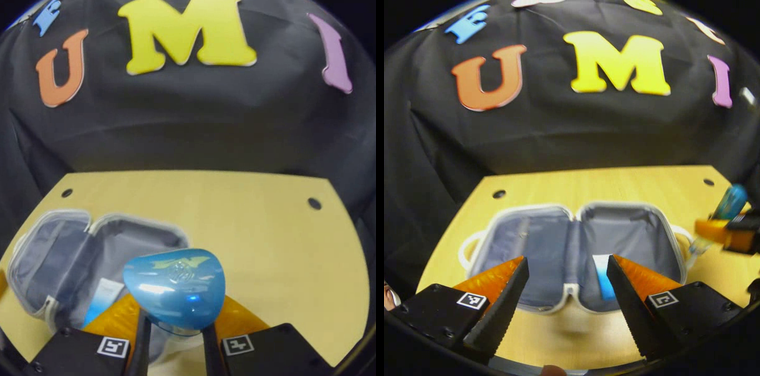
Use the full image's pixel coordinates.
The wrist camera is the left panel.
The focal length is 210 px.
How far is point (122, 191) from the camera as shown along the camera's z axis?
567 mm

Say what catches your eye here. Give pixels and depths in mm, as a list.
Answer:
- glossy blue rounded cap [174,288]: 86 mm

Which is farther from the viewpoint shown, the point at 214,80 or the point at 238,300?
the point at 214,80

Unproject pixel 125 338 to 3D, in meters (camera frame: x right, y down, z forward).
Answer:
(-0.028, 0.080, 0.068)

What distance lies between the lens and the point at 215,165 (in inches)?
26.24

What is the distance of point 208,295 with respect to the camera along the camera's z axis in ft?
0.280

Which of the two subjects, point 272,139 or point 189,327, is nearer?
point 189,327

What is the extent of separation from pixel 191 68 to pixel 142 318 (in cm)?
60.7

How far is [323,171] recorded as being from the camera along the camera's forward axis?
62.9 centimetres

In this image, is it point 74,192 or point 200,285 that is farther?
point 74,192

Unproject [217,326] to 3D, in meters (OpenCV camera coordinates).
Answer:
(0.018, 0.080, 0.083)

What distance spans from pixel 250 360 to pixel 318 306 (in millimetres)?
341

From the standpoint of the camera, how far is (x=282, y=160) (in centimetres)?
62.8

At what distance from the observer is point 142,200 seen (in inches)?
20.76

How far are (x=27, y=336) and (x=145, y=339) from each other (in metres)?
0.384

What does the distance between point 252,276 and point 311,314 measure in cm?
15.1

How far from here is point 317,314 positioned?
24.2 cm

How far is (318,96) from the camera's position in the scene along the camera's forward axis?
1.546 feet
